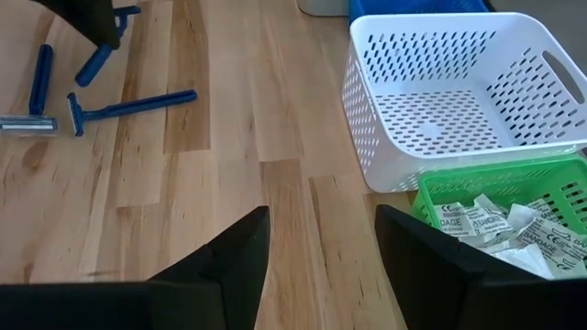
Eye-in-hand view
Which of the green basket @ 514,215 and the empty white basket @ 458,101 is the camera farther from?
The empty white basket.
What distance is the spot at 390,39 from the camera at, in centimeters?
About 29 cm.
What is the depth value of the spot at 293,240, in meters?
Somewhere near 0.25 m.
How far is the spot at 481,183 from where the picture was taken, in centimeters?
I'd say 25 cm.
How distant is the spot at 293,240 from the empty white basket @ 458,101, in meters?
About 0.25 m.
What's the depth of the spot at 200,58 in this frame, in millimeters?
Its depth is about 339 mm.
